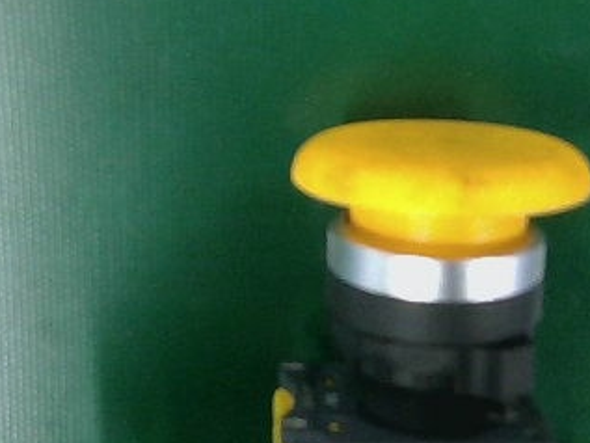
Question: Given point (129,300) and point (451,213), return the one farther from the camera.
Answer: point (129,300)

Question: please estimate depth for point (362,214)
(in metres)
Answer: roughly 0.123 meters

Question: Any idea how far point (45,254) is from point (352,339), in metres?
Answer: roughly 0.051 meters

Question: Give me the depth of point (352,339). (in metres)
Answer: roughly 0.126 meters

